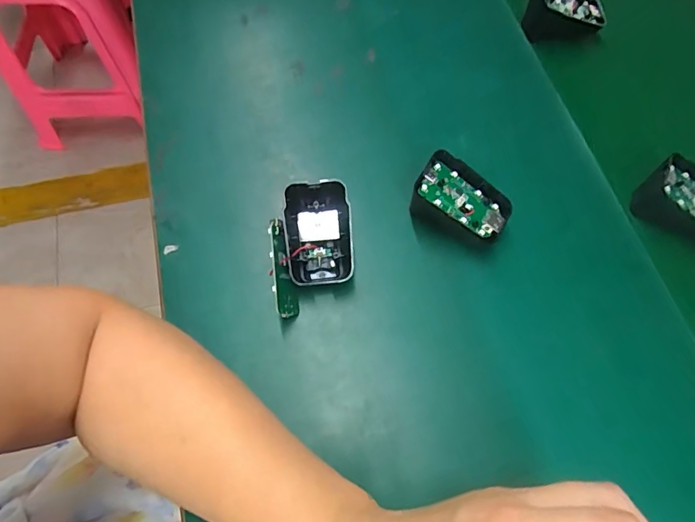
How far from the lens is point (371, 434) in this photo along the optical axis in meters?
0.29

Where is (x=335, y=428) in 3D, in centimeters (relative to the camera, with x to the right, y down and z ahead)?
(-0.7, 10.4, 28.8)

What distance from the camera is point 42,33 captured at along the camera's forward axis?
1311 millimetres

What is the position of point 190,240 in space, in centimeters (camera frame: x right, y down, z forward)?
(-11.6, -1.5, 34.2)

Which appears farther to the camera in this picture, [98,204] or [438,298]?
[98,204]

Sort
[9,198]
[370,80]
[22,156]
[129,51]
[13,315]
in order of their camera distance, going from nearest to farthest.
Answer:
[13,315]
[370,80]
[129,51]
[9,198]
[22,156]

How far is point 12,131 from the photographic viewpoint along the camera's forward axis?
1.36m

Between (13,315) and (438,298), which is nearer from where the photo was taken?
(13,315)

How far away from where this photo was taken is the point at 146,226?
1.22 meters

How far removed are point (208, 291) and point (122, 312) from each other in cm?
7.6

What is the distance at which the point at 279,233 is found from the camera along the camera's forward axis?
306mm

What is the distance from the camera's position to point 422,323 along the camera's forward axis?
1.042 feet

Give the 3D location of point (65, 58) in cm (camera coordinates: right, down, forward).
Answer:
(-84.3, -60.5, 138.8)

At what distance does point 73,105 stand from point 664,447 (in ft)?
4.35

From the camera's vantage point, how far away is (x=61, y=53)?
1.39 metres

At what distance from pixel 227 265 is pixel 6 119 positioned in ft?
4.66

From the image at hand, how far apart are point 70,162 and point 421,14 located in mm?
1291

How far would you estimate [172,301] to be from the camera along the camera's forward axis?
322mm

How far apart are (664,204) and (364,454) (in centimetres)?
28.9

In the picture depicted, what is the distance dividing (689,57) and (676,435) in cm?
127.0

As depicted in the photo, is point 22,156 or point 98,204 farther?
point 22,156

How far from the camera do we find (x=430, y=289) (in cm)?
32.9

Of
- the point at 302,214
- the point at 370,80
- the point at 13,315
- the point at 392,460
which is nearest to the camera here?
the point at 13,315
